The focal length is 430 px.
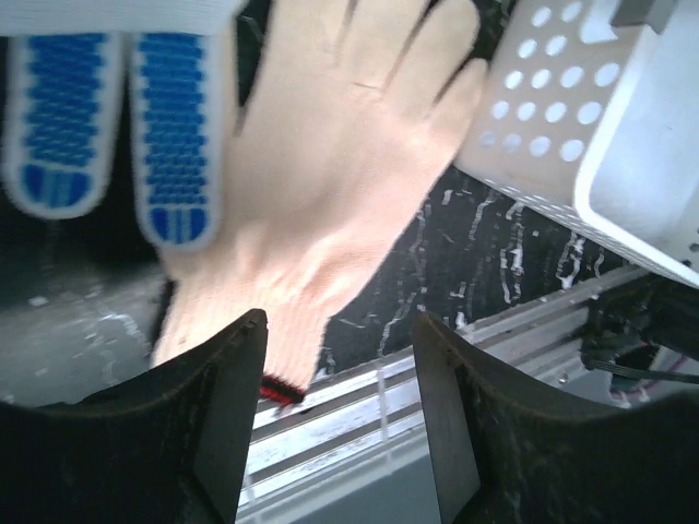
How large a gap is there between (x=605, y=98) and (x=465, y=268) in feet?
0.42

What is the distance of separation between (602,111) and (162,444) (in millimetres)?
167

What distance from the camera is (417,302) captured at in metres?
0.25

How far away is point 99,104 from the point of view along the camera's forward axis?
0.469 ft

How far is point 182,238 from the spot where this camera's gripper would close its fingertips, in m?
0.07

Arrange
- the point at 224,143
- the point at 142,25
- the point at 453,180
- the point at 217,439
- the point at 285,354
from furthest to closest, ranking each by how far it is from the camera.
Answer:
the point at 453,180 > the point at 285,354 > the point at 224,143 > the point at 142,25 > the point at 217,439

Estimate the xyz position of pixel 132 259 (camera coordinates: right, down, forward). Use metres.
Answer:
(-0.082, -0.003, 0.167)

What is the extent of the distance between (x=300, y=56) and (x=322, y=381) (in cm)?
16.2

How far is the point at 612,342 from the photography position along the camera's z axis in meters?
0.36

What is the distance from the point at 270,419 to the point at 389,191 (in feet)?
0.44

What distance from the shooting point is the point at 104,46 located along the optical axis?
13.8 cm

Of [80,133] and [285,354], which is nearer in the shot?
[80,133]

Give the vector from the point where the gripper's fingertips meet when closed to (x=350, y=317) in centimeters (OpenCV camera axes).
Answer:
(0.6, 0.9, 8.1)

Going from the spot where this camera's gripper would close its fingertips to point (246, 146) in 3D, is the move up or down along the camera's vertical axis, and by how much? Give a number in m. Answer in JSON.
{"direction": "up", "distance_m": 0.066}

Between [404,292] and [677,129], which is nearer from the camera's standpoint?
[404,292]

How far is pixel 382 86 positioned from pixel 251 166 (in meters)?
0.07

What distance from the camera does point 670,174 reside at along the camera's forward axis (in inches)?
13.00

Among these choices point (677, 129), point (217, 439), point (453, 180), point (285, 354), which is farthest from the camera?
point (677, 129)

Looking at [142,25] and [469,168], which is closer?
[142,25]

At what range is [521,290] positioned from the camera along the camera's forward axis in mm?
296

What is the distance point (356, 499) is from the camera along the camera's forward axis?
0.28 m

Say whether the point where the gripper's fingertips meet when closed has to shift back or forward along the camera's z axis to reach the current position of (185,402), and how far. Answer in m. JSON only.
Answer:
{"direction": "back", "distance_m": 0.075}

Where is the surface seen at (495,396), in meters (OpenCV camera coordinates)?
(0.027, 0.023, 0.074)

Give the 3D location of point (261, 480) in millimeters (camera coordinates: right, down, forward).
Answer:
(-45, 122, 240)

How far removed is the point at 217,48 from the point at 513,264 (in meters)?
0.22

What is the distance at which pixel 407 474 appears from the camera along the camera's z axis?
303mm

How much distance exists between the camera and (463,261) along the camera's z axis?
25.8 cm
